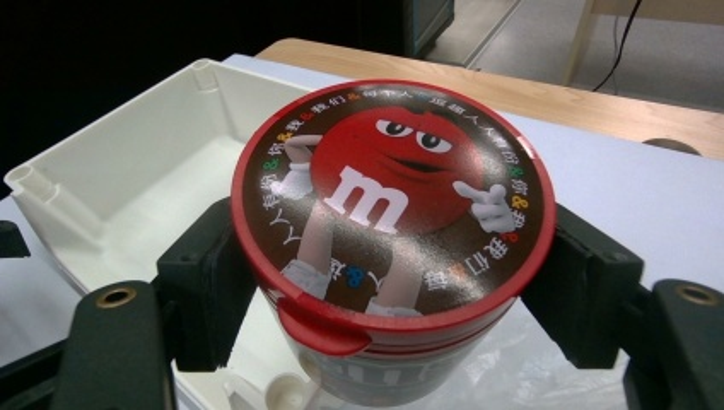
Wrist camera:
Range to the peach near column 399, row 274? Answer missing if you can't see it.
missing
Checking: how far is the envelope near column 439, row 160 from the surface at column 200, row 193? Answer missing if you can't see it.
missing
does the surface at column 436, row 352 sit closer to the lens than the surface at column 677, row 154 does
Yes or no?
yes
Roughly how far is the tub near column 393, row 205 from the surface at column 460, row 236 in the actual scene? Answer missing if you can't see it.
around 0.6 inches
